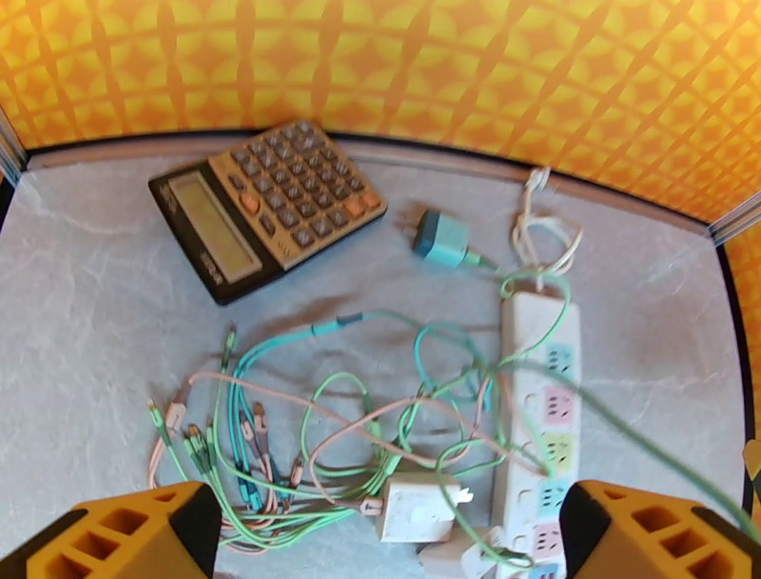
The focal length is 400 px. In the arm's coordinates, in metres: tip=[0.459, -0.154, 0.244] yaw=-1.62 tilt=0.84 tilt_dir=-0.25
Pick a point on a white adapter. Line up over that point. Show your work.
White adapter: at (416, 515)
Where the gripper would land: (320, 460)
Offset right in the image ≈ 0.070 m
Offset up in the image ≈ -0.043 m
Image right, in the arm's axes = (cos(yaw), sin(yaw)) = (cos(-1.62), sin(-1.62)) = (-0.049, -0.999)
Image up, in the arm's axes = (-sin(yaw), cos(yaw)) = (0.999, -0.049)
Move = offset right × image right + offset up × image up = 0.070 × (-0.049, -0.999) + (-0.043) × (0.999, -0.049) = (-0.046, -0.068) m
Goal = tip + move = (0.459, -0.154) + (-0.046, -0.068) = (0.413, -0.222) m
Distance to move = √((-0.046)² + (-0.068)²) = 0.082 m
Lined up before the move (within 0.02 m)? 0.082 ≥ 0.02, so no
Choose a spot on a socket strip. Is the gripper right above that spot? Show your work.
Socket strip: at (527, 501)
Where the gripper would land: (320, 460)
Offset right in the image ≈ 0.169 m
Offset up in the image ≈ -0.041 m
Image right, in the arm's axes = (cos(yaw), sin(yaw)) = (cos(-1.62), sin(-1.62)) = (-0.049, -0.999)
Image up, in the arm's axes = (-sin(yaw), cos(yaw)) = (0.999, -0.049)
Move = offset right × image right + offset up × image up = 0.169 × (-0.049, -0.999) + (-0.041) × (0.999, -0.049) = (-0.049, -0.167) m
Goal = tip + move = (0.459, -0.154) + (-0.049, -0.167) = (0.410, -0.321) m
Distance to move = √((-0.049)² + (-0.167)²) = 0.174 m
Lined up (within 0.02 m)? 0.174 ≥ 0.02, so no
